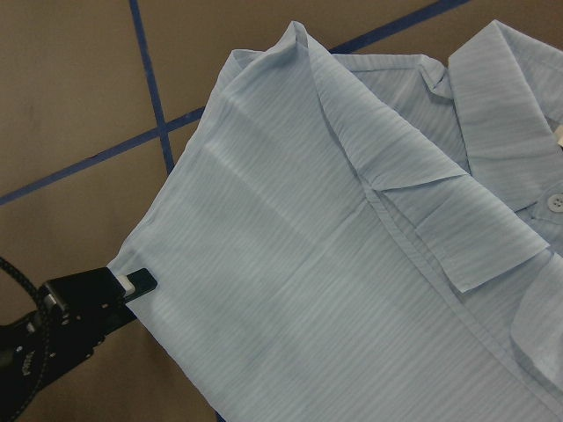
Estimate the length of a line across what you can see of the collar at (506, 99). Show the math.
Physical span: about 12.1 cm
Endpoints: (506, 25), (506, 203)
Span in pixels = 203 - 25 = 178 px
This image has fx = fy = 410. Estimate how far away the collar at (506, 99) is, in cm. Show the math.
Depth = focal length * physical span / span in pixels = 410 * 12.1 / 178 = 27.9 cm
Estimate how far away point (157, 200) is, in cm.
39.2
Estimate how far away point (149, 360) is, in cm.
38.9
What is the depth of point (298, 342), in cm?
32.9
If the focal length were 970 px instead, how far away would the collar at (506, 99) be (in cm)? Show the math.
Depth = focal length * physical span / span in pixels = 970 * 12.1 / 178 = 65.9 cm
